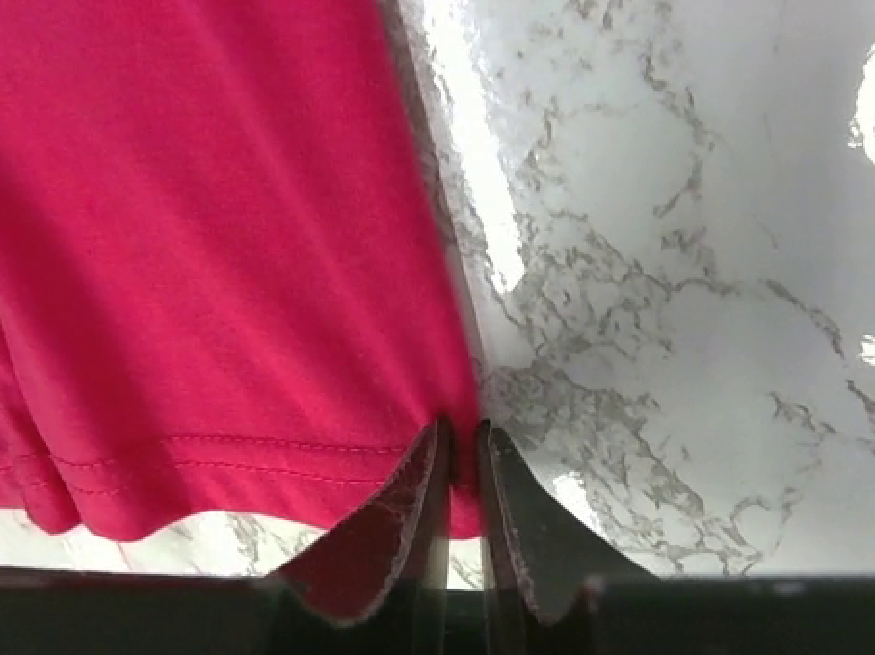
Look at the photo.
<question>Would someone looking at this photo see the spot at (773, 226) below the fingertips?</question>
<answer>No.</answer>
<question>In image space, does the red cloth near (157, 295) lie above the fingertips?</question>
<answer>Yes.</answer>
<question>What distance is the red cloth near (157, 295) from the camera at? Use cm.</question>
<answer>Somewhere near 15.7 cm.</answer>
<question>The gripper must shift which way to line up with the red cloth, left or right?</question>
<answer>Left.</answer>
